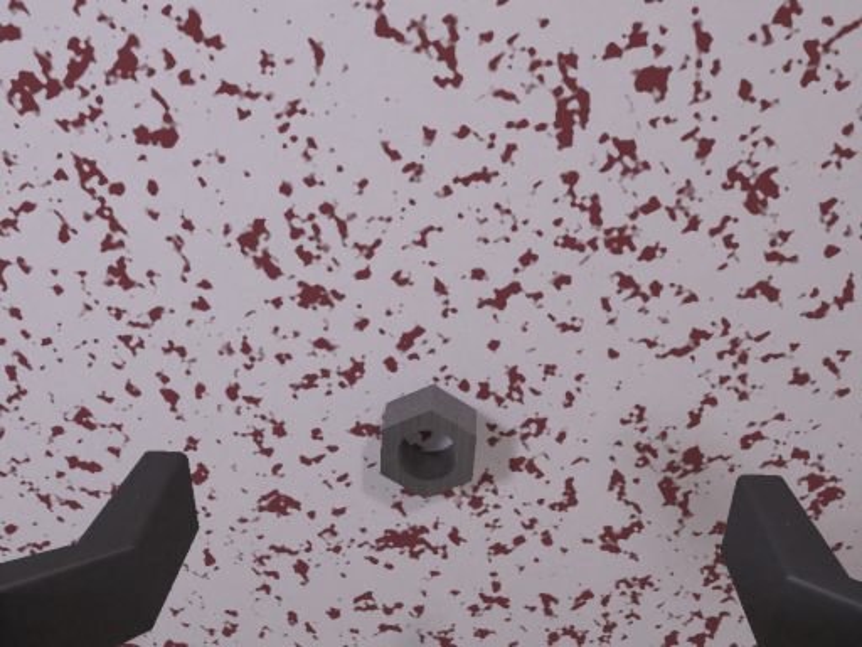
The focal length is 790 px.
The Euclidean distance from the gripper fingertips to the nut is 14 centimeters.
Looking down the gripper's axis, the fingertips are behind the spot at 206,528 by 12 centimeters.
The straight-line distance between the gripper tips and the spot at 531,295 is 13 centimeters.
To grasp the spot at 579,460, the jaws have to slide right.
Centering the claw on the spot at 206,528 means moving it 10 centimeters left and 12 centimeters down.
